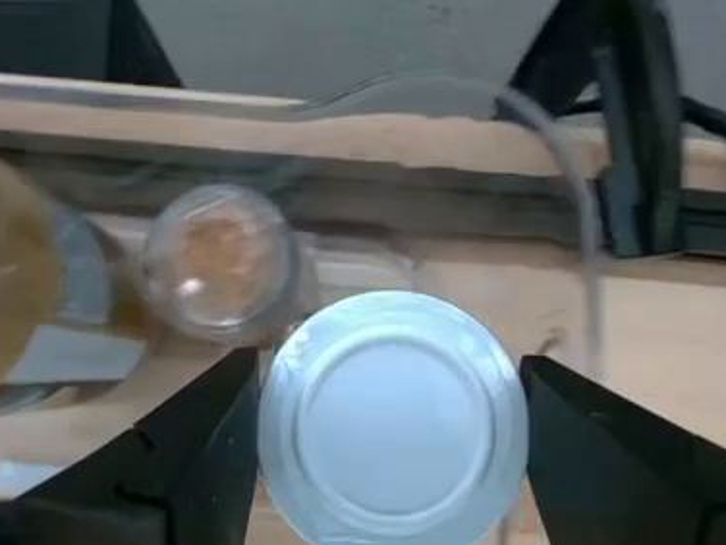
As far as I can tell, the silvery lid at pixel (389, 428) is 10cm from the camera.
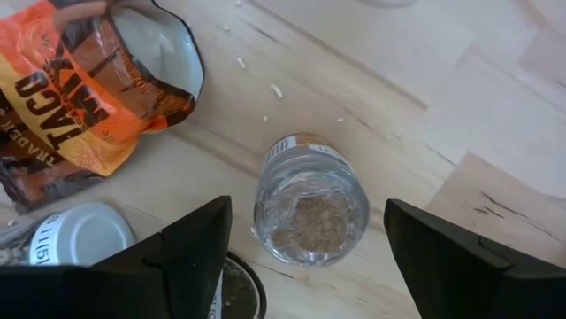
As far as I can tell, the white-capped jar at pixel (75, 238) is 12cm from the camera.
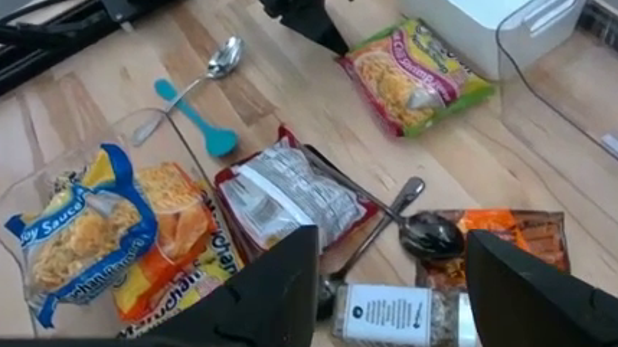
As far as I can tell, the point at (503, 275) is 8cm from the camera.
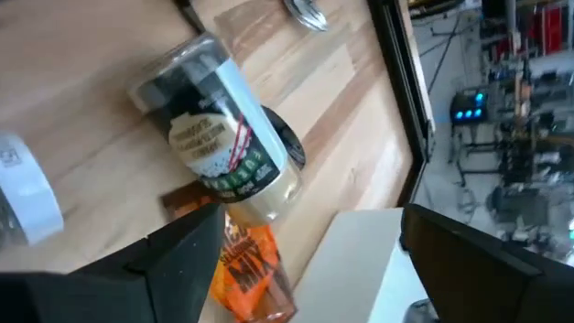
As far as I can tell, the green label at pixel (249, 180) is 18cm from the camera.
